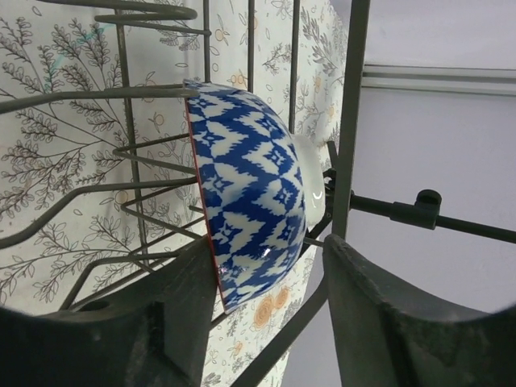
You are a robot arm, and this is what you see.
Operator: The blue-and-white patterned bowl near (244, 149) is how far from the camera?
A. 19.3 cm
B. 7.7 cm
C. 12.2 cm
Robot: C
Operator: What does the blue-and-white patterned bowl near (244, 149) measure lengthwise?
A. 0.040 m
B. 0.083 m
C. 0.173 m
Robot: B
